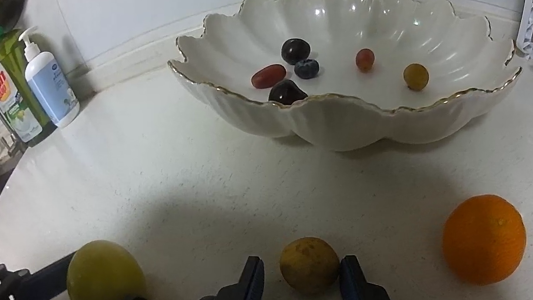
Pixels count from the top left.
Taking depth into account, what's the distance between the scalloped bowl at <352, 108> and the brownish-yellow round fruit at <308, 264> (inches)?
About 2.6 inches.
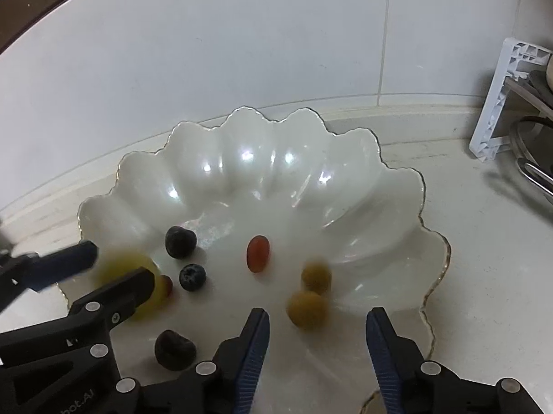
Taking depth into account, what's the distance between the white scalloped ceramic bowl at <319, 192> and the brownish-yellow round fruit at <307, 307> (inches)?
About 4.3 inches.
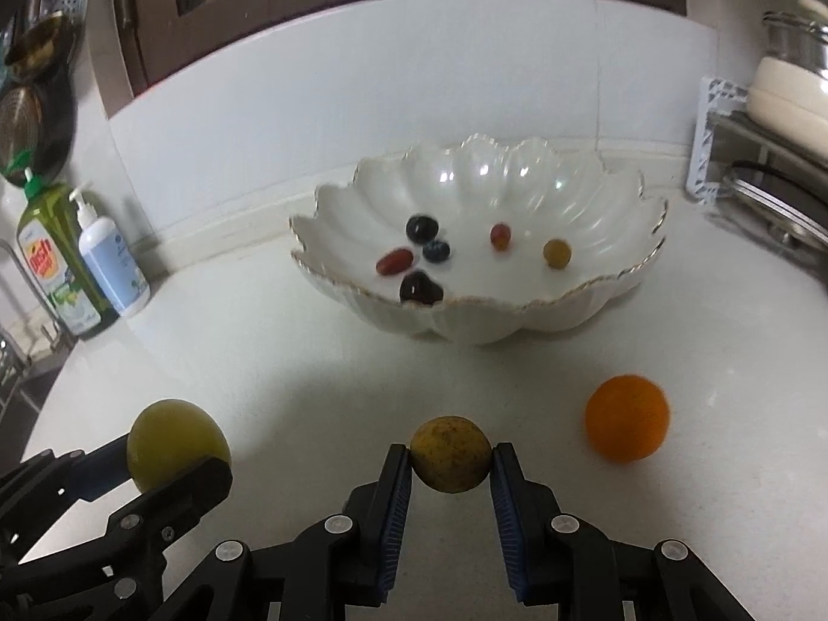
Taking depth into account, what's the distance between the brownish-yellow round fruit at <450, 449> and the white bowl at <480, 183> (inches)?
About 12.5 inches.
